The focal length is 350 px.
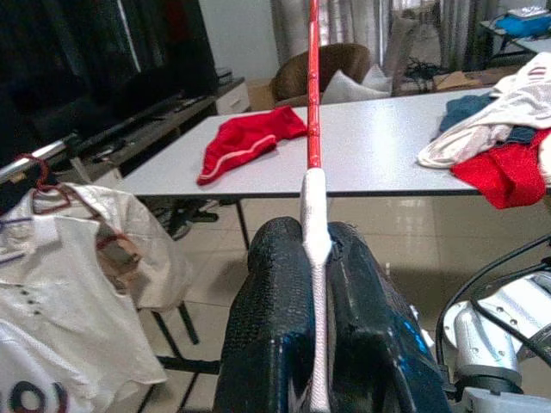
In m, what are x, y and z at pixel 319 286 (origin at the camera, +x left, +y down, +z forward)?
(-0.009, 0.017, 0.075)

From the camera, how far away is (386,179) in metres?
0.831

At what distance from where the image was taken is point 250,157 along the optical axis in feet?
3.362

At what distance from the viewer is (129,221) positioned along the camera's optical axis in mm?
927

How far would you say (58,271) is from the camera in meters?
0.772

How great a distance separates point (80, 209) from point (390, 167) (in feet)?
2.520

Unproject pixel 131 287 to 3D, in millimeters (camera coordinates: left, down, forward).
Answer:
(365, 201, 876)

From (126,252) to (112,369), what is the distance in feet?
1.123

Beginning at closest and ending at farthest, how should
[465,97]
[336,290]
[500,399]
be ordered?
[336,290], [500,399], [465,97]

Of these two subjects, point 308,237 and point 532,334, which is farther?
point 532,334

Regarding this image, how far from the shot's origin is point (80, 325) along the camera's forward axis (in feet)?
2.721

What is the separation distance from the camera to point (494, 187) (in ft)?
2.320

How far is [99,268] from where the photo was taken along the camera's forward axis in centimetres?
80.4

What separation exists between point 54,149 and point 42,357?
0.473m

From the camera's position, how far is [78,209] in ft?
2.783

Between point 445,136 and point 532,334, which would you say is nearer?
point 532,334

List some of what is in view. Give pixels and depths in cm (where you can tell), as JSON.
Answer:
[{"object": "grey-white table", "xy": [379, 159]}, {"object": "red garment", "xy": [244, 141], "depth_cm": 106.8}]

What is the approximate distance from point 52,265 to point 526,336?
0.843m
